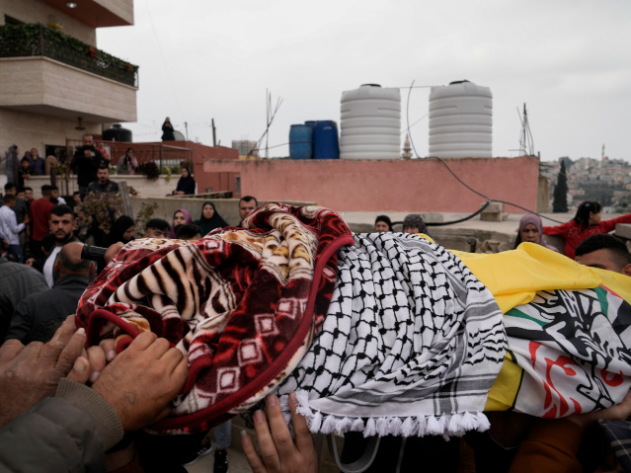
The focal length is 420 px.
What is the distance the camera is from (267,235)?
1.25 metres

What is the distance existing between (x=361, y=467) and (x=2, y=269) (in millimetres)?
3466

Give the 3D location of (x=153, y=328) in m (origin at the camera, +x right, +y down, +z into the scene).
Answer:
(-0.40, 0.23, 1.03)

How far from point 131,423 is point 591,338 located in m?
1.19

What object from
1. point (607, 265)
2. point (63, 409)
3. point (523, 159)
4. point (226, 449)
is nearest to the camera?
point (63, 409)

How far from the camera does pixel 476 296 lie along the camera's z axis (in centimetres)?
114

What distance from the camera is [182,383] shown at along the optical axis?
922mm

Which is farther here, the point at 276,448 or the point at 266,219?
the point at 266,219

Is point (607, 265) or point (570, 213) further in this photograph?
point (570, 213)

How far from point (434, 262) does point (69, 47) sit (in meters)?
18.5

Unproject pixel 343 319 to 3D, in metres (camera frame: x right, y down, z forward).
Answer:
(0.07, 0.20, 1.03)

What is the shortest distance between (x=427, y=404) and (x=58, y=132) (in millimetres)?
20367

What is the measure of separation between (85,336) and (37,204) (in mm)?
7475

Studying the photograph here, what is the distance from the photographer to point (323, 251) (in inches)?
43.2

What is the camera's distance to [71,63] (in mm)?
15647

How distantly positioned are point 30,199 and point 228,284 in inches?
390

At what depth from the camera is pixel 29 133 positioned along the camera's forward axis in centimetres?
1609

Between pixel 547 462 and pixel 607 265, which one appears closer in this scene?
pixel 547 462

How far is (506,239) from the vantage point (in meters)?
4.97

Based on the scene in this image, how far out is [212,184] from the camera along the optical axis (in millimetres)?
20930

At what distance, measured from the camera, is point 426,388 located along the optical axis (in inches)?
40.0

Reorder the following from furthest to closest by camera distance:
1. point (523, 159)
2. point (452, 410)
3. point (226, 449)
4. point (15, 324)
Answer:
1. point (523, 159)
2. point (226, 449)
3. point (15, 324)
4. point (452, 410)

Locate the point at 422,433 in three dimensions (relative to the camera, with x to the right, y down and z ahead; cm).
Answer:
(25, 46, 99)
